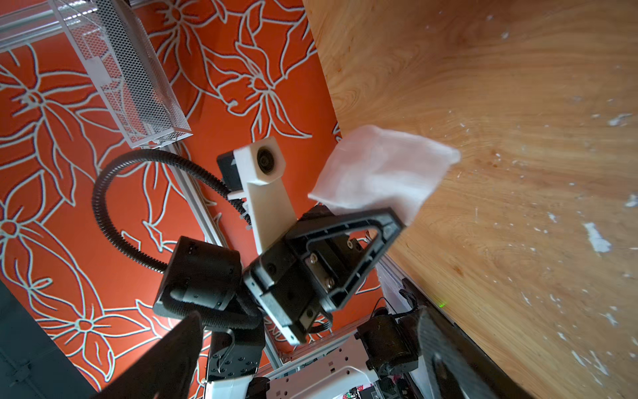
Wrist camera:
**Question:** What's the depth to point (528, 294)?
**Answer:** The z-distance from the camera to point (528, 294) is 214 millimetres.

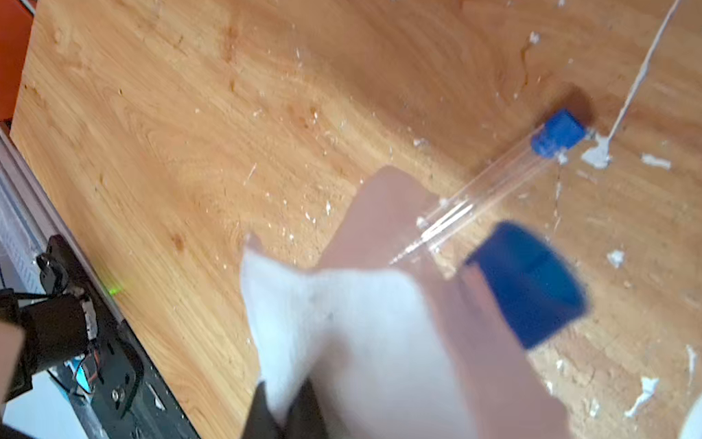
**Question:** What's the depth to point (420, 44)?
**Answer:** The z-distance from the camera to point (420, 44) is 257 millimetres.

